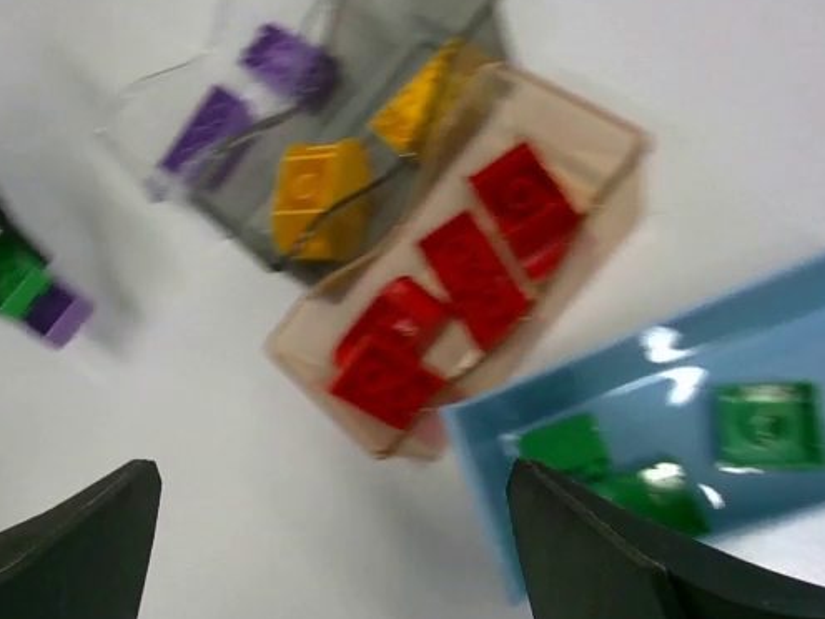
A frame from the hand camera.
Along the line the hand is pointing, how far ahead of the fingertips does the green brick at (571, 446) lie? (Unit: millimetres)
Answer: Roughly 70 millimetres ahead of the tips.
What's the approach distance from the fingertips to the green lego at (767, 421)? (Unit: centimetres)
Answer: 6.5 centimetres along the approach axis.
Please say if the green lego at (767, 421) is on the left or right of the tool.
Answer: Right, that's it.
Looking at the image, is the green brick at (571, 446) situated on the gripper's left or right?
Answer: Easy: right.
